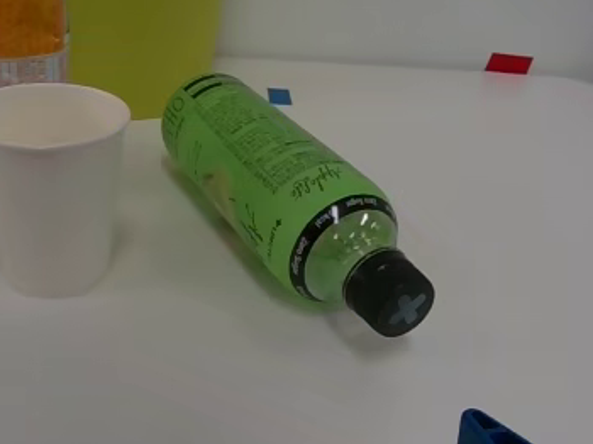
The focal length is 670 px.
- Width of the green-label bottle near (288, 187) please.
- Approx. 2.4 inches.
